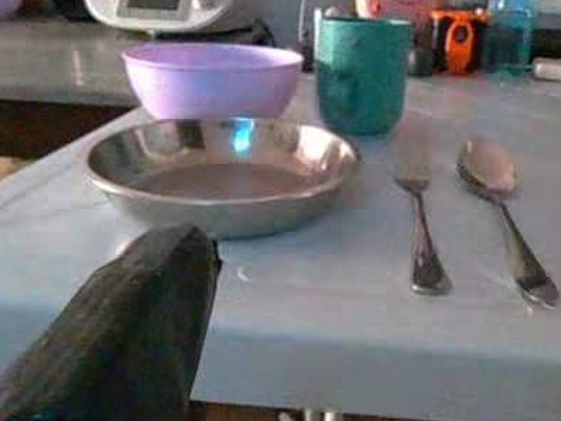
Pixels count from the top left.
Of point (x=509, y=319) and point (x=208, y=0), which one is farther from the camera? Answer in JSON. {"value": "point (x=208, y=0)"}
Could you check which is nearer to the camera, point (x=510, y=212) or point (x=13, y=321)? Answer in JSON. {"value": "point (x=13, y=321)"}
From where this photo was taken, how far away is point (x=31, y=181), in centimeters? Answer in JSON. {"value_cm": 37.7}
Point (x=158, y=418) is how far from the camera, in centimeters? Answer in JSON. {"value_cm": 7.5}
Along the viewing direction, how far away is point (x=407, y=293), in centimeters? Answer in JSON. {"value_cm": 24.5}
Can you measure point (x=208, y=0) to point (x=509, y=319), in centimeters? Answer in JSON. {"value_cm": 86.9}
